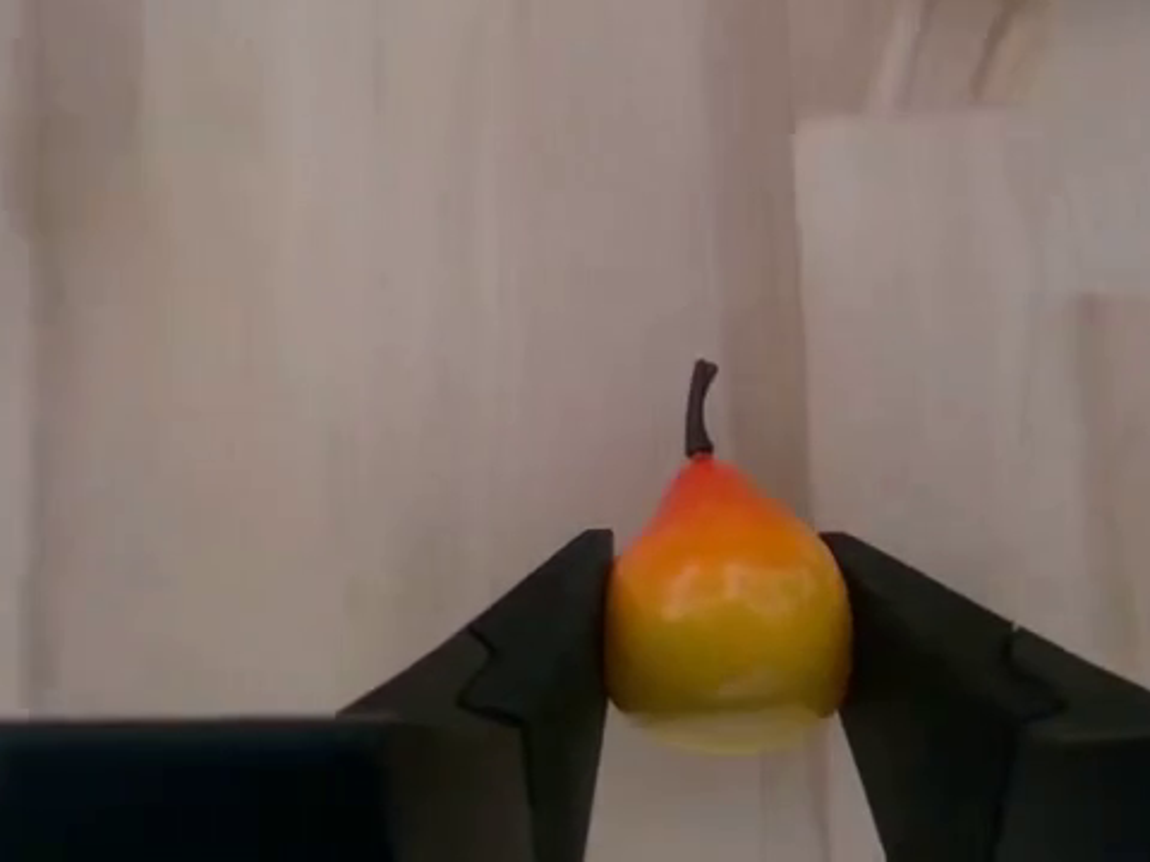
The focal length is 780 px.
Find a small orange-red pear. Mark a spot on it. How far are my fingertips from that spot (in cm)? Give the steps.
Where the fingertips would meet: at (720, 573), depth ≈ 11.0 cm
Small orange-red pear: at (729, 602), depth ≈ 8.3 cm
Ahead = object depth - fingertip depth = 8.3 - 11.0 = -2.7 cm
Right of the fingertips ≈ -0.1 cm
Down from the fingertips ≈ -0.2 cm
Straight-line distance = sqrt(ahead^2 + right^2 + down^2) = sqrt((-2.7)^2 + (-0.1)^2 + (-0.2)^2) = 2.7 cm
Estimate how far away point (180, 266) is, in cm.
13.8
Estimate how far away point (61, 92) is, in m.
0.141
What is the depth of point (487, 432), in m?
0.134
